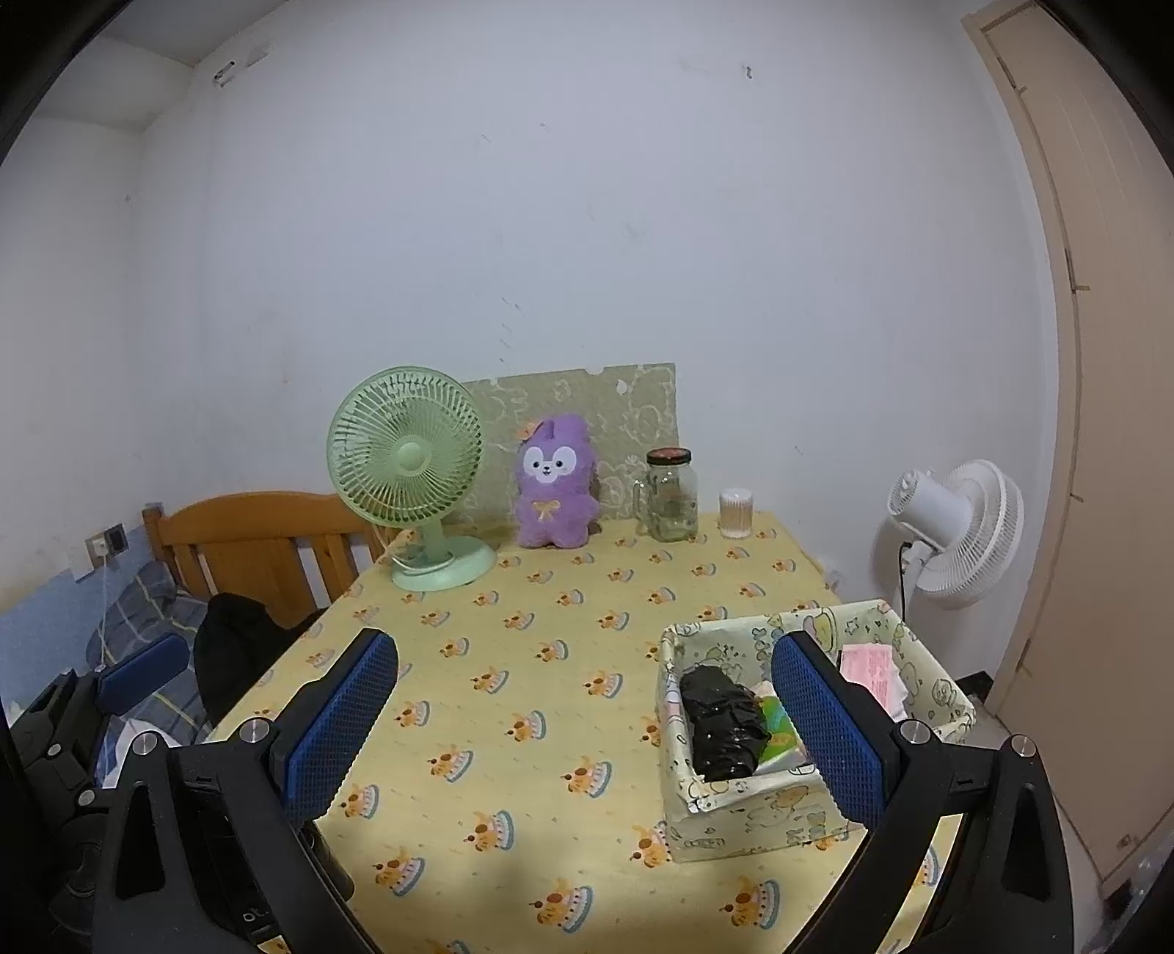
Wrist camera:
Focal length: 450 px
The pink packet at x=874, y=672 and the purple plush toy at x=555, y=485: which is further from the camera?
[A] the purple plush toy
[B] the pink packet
A
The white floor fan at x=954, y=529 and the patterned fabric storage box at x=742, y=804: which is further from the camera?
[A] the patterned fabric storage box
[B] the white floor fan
B
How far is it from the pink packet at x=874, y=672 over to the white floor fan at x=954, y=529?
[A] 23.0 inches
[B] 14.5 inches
A
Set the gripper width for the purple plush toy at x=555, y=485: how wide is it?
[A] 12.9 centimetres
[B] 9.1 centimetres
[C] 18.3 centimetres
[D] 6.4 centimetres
A
